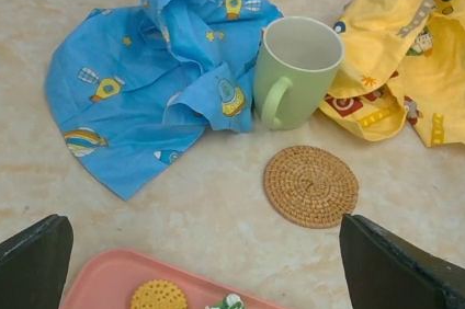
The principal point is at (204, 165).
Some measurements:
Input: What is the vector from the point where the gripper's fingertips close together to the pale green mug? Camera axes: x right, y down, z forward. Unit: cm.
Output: (8.6, -9.0, 31.8)
